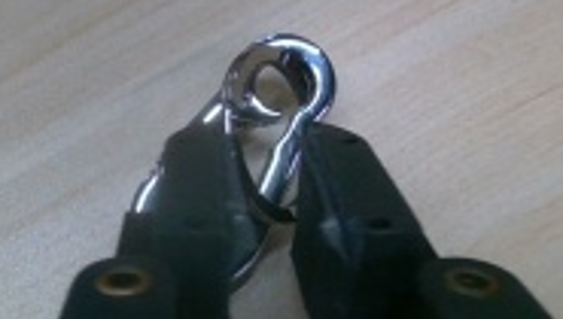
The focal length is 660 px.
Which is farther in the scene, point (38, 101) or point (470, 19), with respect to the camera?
point (470, 19)

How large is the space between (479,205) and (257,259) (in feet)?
0.16

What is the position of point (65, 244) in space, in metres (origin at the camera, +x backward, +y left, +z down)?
(-0.114, 0.038, 0.015)

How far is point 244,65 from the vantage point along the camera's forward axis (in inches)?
4.32

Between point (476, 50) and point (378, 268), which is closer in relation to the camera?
point (378, 268)

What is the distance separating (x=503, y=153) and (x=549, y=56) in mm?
25

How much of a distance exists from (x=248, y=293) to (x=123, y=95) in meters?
0.04

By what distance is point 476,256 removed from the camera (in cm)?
12.5

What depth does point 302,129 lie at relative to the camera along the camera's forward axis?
0.10m

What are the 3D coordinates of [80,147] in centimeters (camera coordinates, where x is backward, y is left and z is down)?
(-12.0, 3.7, -0.2)

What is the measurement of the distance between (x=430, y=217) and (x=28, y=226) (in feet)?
0.24

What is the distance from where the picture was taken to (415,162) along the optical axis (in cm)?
12.9

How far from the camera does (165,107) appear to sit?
0.12 meters

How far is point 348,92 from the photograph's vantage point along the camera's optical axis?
13.2cm

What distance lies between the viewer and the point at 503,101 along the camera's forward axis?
13.6cm

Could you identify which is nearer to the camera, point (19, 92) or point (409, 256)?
point (409, 256)

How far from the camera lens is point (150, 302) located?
6.4 cm
